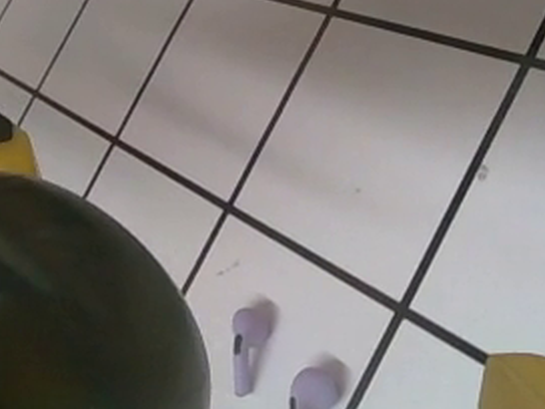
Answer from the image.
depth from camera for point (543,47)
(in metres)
The camera is 0.287 m from point (543,47).

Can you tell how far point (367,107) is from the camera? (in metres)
Looks like 0.327 m.

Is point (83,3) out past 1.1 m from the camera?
No.

